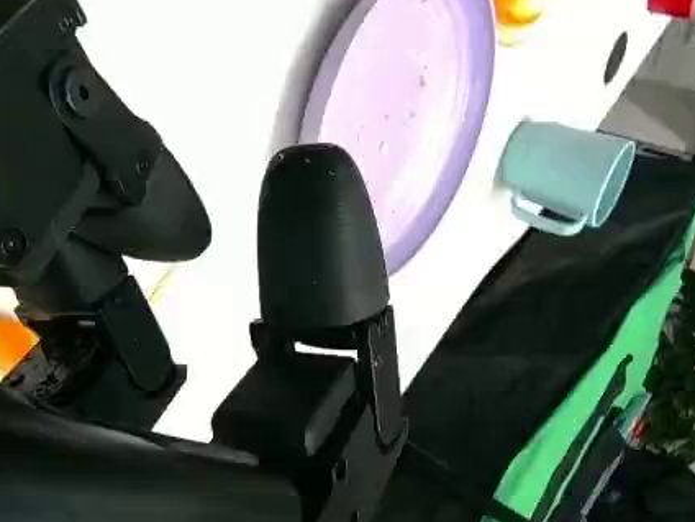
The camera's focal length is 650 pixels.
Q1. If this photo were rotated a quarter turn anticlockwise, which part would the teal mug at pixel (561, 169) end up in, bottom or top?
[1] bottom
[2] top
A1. [2] top

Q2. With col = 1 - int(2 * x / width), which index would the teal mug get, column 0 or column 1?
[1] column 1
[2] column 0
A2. [2] column 0

